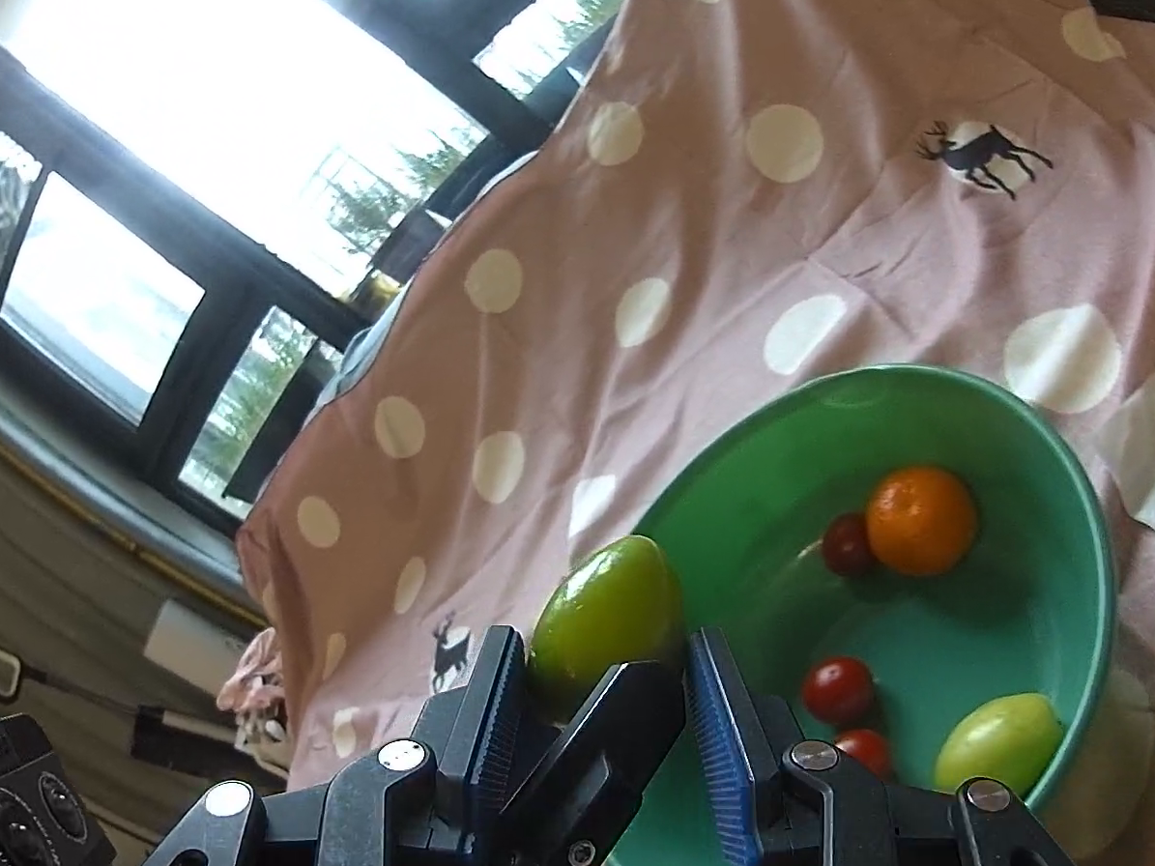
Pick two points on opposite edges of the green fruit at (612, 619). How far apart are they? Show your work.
Actual size ≈ 3.4 cm
Endpoints: (530, 659), (679, 588)
Size in the image = sqrt((679 - 530)^2 + (659 - 588)^2) = 165 px
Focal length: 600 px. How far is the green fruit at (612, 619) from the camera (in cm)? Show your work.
Depth = focal length * actual size / size in the image = 600 * 3.4 / 165 = 12.4 cm
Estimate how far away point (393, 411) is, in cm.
64.6
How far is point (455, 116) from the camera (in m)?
1.065
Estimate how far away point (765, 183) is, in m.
0.434
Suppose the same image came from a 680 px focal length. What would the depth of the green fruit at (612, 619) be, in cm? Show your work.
Depth = focal length * actual size / size in the image = 680 * 3.4 / 165 = 14.0 cm
